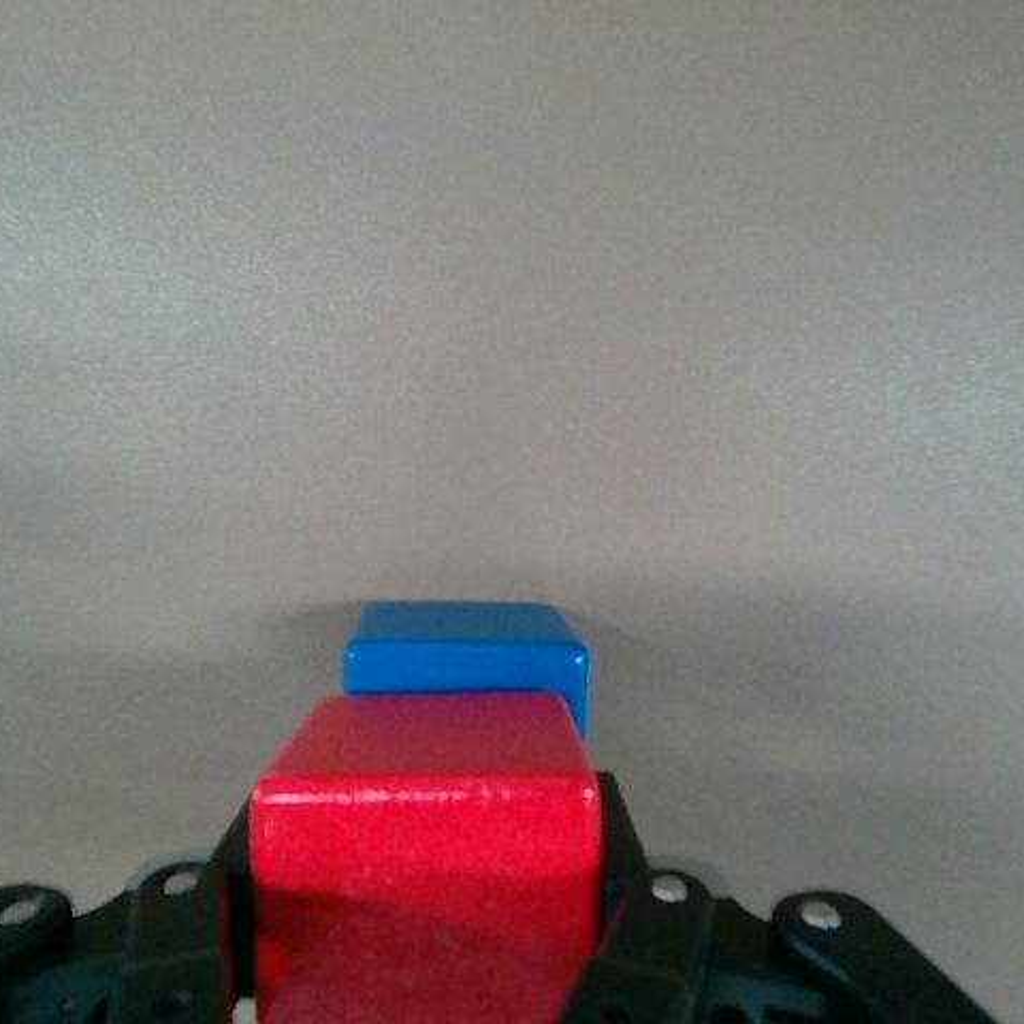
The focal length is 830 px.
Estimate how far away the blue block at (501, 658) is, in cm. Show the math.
Real size ~ 4.8 cm
Edge pixels: (354, 633), (587, 674)
Size in the image = sqrt((587 - 354)**2 + (674 - 633)**2) = 237 px
Distance = focal length * real size / size in the image = 830 * 4.8 / 237 = 16.8 cm
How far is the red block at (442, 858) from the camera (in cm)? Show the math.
Real size ~ 5.0 cm
Edge pixels: (252, 858), (600, 858)
Size in the image = 600 - 252 = 348 px
Distance = focal length * real size / size in the image = 830 * 5.0 / 348 = 11.9 cm
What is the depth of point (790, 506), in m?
0.214
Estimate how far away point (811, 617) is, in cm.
21.7
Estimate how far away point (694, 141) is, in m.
0.205
